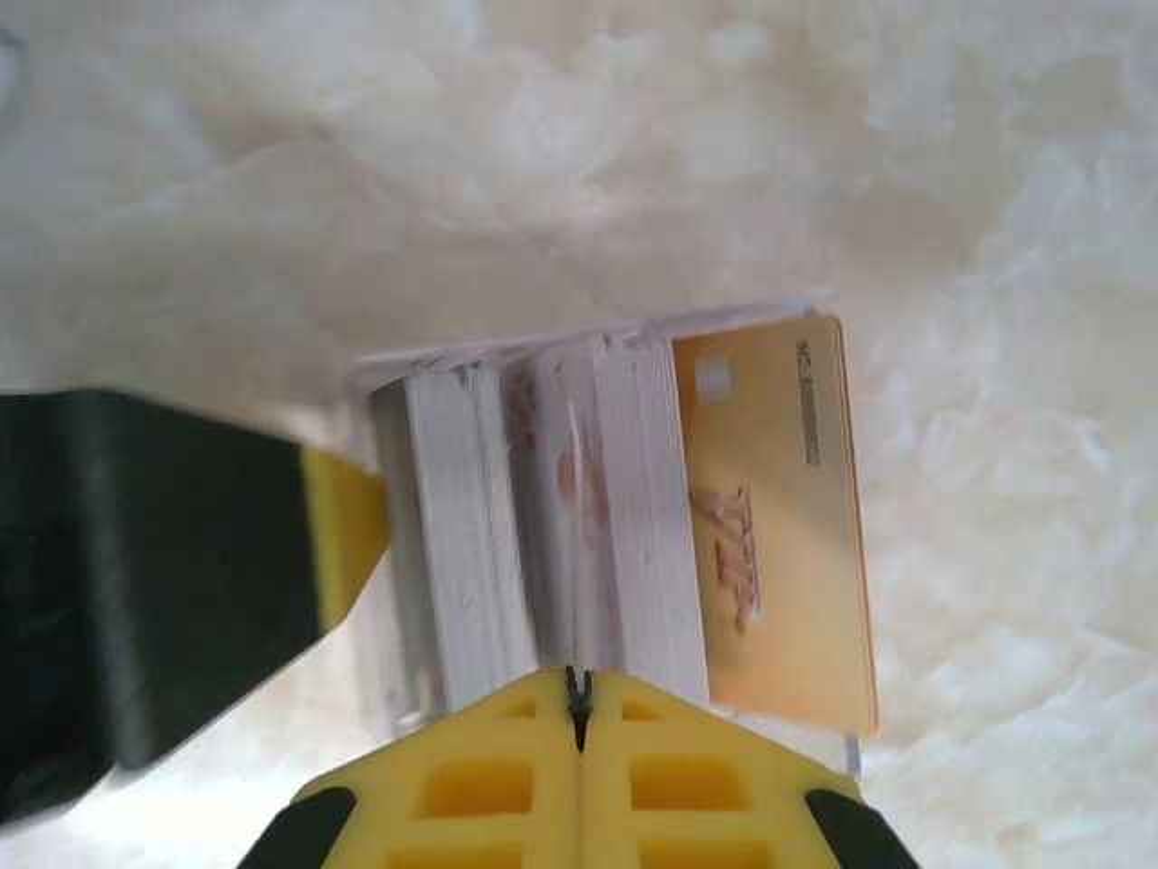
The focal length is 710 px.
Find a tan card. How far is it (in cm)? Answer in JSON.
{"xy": [778, 525], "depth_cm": 14.7}
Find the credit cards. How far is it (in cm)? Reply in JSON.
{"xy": [462, 525], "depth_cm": 14.7}
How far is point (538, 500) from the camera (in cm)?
15.1
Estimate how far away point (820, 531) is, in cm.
14.2
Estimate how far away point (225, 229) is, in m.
0.20
